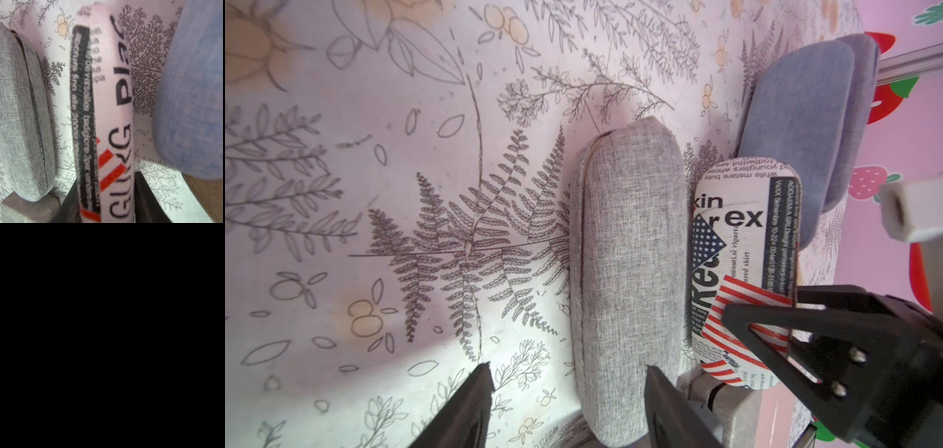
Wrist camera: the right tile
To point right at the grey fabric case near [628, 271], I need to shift 1.0 inches to the right and 0.7 inches up.
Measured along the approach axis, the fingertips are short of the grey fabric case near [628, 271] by 1.5 inches.
